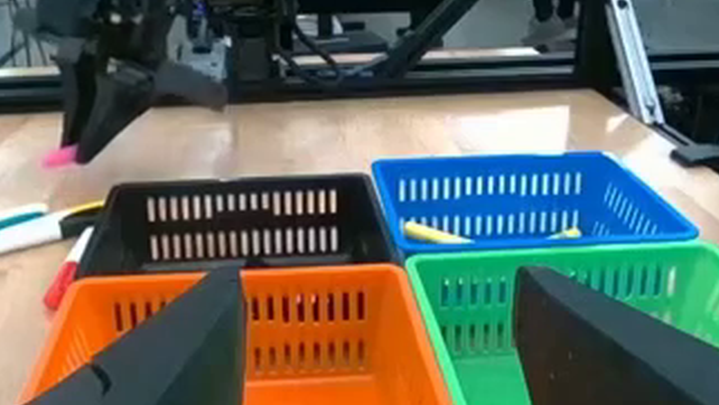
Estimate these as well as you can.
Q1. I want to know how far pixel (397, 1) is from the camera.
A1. roughly 110.1 centimeters

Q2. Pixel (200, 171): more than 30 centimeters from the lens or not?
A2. yep

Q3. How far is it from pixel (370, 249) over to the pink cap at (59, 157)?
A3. roughly 33.3 centimeters

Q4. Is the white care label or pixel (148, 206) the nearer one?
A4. white care label not found

